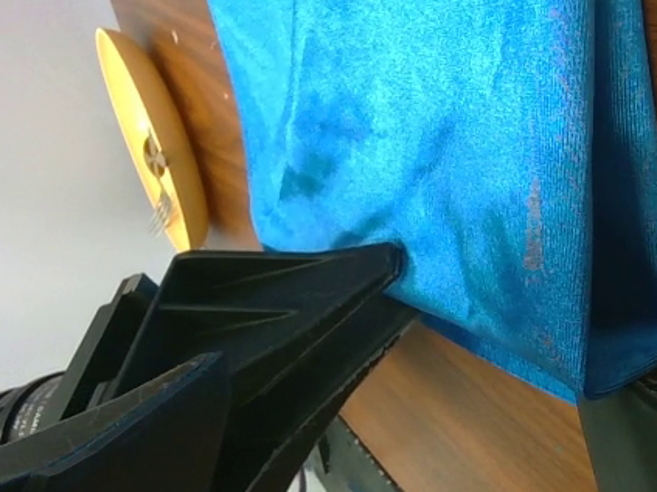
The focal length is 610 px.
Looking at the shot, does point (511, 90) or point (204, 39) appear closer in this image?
point (511, 90)

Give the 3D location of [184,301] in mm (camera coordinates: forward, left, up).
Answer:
(216, 49, -20)

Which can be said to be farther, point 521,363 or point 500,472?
point 500,472

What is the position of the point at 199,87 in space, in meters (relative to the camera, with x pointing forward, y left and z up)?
(0.416, 0.082, 0.101)

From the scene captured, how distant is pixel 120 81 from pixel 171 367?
1.408 feet

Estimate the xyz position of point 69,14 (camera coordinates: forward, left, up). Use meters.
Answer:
(0.612, 0.237, 0.212)

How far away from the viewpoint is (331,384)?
0.671ft

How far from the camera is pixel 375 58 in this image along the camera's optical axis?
0.581 ft

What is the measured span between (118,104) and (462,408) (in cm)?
49.0

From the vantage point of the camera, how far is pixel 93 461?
0.293ft

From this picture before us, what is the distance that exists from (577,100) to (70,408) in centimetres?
16.7

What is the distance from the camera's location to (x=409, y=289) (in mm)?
198

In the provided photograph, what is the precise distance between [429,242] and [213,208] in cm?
36.8

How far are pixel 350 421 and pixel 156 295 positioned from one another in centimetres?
20.3

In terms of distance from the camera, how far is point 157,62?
50.8cm

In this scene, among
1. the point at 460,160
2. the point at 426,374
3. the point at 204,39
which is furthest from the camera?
the point at 204,39

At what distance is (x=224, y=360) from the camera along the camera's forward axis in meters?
0.149

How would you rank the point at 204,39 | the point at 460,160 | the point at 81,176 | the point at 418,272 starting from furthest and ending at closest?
the point at 81,176 → the point at 204,39 → the point at 418,272 → the point at 460,160

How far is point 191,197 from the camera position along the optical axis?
1.602 feet

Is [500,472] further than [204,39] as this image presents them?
No

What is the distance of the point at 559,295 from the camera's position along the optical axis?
124 millimetres

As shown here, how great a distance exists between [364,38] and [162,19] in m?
0.306

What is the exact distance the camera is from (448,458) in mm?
255
